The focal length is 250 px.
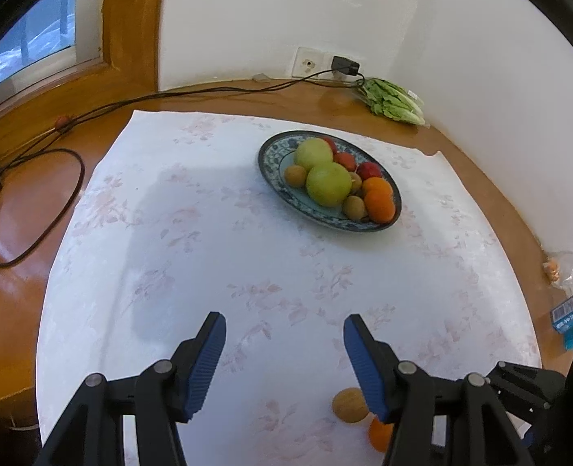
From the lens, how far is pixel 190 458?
0.319 ft

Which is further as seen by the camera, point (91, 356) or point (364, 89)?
point (364, 89)

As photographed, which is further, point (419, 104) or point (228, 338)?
point (419, 104)

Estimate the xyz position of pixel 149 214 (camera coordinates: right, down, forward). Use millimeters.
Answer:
(-125, -19, 204)

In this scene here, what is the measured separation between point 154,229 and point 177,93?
0.334m

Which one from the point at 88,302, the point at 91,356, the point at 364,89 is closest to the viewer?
the point at 91,356

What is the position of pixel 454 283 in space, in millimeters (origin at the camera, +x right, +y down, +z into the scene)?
(201, 55, 244)

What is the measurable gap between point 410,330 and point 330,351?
84 millimetres

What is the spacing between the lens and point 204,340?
87 mm

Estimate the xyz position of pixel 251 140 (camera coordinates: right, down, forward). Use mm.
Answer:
(-47, -125, 317)

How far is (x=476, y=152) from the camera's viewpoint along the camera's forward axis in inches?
22.69

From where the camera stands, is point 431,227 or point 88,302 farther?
point 431,227

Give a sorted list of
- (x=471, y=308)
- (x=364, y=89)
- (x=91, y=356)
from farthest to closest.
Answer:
(x=364, y=89), (x=471, y=308), (x=91, y=356)

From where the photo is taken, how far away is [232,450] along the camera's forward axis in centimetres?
10.9

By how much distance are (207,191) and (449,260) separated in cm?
29.5

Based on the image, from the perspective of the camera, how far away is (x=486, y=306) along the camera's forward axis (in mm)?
235

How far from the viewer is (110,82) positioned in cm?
29.7

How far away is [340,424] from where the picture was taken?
133 millimetres

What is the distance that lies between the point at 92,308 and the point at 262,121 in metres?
0.338

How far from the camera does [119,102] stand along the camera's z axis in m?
0.334

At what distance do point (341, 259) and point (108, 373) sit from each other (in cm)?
21.4

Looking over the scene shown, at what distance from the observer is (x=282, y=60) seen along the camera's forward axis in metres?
0.498

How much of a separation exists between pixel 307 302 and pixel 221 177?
0.155m
